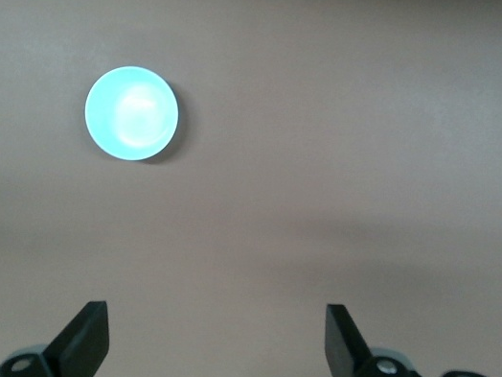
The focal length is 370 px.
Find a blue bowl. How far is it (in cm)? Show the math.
Position in the image: (130, 107)
Opposite edges: (131, 66), (131, 159)
Apparent span = 159 - 66 = 93 px
Real span ~ 12.4 cm
Distance from the camera = focal length * real span / apparent span = 370 * 12.4 / 93 = 49.3 cm
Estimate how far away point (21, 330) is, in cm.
55.6
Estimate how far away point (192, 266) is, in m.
0.553
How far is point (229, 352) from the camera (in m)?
0.569
